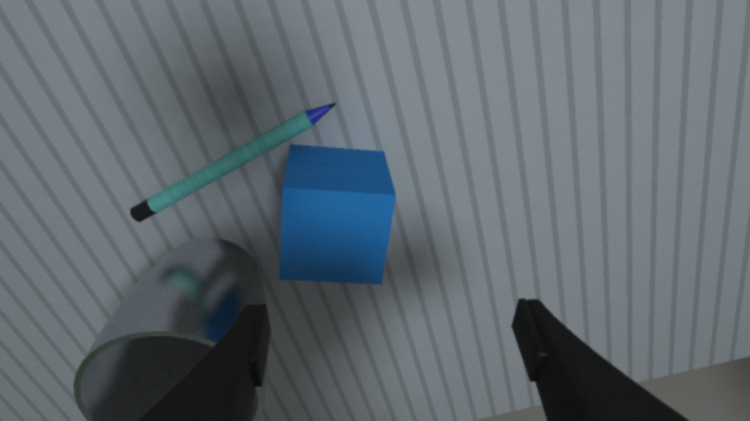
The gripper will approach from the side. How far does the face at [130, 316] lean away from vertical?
Approx. 2 deg
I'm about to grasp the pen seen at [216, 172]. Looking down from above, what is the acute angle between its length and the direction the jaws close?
Approx. 28 deg
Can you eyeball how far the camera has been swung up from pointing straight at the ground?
Approx. 30 deg
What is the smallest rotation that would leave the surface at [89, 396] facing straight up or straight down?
Approx. 89 deg
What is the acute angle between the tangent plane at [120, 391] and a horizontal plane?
Approx. 87 deg
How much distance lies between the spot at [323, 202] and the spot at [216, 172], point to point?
Approx. 3.1 in
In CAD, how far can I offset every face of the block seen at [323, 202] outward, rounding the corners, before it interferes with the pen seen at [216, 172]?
Approx. 0.2 in
